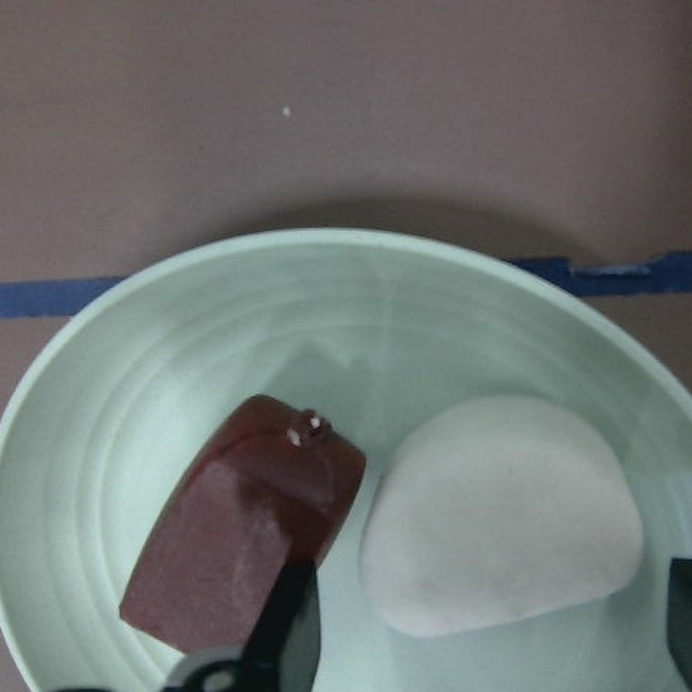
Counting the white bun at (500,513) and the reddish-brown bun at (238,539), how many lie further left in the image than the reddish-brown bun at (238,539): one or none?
None
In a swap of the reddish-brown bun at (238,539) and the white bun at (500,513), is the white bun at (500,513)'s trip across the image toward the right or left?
Left
